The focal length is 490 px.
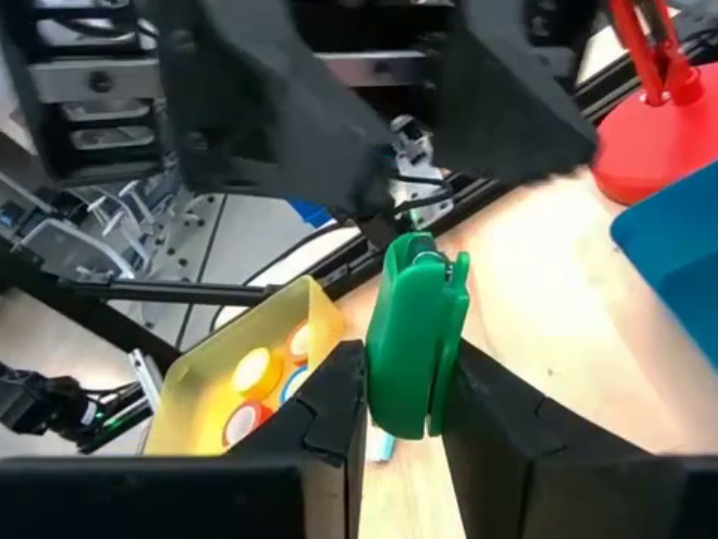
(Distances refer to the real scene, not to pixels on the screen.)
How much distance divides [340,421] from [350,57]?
0.389 ft

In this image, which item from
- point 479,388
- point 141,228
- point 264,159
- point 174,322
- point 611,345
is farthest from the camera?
point 141,228

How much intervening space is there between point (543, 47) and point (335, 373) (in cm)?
15.0

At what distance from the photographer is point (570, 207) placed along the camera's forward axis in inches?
18.29

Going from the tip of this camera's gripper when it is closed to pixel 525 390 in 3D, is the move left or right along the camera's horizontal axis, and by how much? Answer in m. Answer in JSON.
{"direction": "right", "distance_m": 0.018}

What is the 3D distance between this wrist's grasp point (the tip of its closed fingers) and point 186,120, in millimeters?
82

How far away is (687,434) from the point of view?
28.8 cm

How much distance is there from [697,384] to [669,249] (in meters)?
0.097

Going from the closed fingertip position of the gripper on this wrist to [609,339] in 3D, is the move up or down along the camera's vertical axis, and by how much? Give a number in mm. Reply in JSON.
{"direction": "down", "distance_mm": 32}

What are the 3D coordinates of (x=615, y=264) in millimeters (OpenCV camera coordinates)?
(208, -4, 394)

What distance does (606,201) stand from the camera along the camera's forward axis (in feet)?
1.446

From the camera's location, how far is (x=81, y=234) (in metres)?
3.445

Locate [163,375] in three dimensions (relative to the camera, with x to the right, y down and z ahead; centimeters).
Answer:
(-27.3, 14.7, 67.2)

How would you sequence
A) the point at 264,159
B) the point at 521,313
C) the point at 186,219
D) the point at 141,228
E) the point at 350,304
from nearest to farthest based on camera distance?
the point at 264,159, the point at 521,313, the point at 350,304, the point at 141,228, the point at 186,219

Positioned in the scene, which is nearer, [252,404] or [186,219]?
[252,404]

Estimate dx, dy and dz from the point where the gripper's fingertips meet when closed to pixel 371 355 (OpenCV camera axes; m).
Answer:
(-0.006, -0.002, -0.012)

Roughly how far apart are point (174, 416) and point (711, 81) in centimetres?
65.4

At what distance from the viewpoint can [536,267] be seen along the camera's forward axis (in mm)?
445

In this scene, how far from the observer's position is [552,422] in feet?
0.217

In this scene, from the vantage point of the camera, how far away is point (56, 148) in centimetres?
14.0

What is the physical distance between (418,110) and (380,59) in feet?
0.082

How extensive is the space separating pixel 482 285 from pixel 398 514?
0.220 m

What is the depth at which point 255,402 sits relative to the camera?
0.541 metres

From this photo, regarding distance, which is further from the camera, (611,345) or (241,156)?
(611,345)

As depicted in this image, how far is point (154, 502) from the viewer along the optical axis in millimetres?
35

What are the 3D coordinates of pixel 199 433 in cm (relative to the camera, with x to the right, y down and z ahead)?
(-20.0, 20.5, 60.2)

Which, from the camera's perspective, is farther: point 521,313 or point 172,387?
point 172,387
